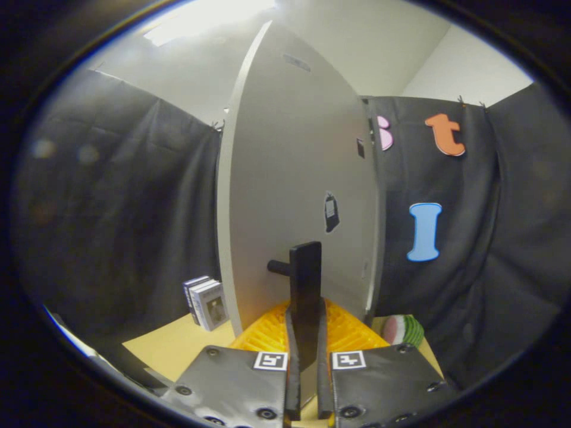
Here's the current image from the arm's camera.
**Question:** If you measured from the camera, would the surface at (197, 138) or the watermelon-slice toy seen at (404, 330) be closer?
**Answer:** watermelon-slice toy seen at (404, 330)

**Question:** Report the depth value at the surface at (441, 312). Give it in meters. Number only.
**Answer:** 0.578

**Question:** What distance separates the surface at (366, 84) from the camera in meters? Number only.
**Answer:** 1.274

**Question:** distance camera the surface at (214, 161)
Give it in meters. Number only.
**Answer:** 1.106

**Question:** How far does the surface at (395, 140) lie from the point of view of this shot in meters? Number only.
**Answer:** 0.686

